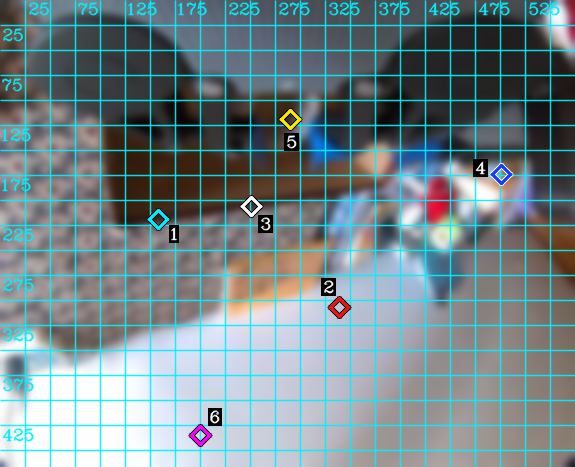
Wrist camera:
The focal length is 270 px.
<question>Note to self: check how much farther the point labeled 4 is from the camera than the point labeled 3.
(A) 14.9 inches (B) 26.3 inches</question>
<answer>A</answer>
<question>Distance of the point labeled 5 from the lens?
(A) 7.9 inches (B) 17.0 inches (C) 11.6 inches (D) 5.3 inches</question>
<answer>C</answer>
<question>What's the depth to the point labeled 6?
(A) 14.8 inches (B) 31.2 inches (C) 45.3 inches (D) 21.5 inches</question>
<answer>A</answer>
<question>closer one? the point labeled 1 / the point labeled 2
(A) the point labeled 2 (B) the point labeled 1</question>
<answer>B</answer>
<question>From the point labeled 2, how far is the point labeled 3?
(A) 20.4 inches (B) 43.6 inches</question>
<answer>A</answer>
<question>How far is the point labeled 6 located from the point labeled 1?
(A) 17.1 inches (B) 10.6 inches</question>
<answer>A</answer>
